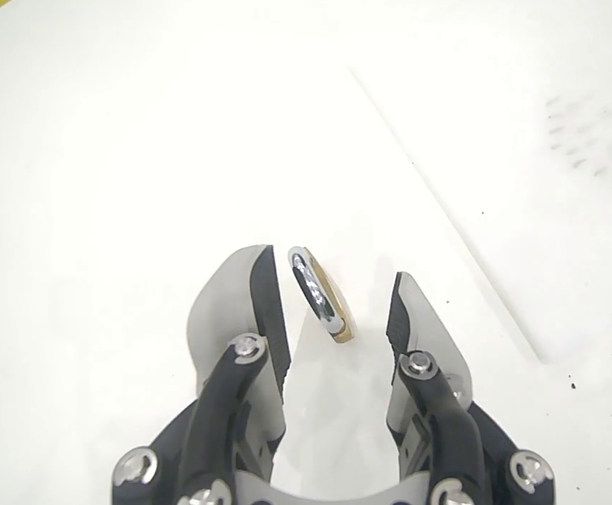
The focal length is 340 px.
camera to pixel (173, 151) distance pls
21.7 cm
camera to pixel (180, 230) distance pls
20.4 cm
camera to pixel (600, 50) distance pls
18.0 cm
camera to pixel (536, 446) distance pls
14.3 cm
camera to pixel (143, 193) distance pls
21.4 cm
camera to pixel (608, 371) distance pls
14.4 cm
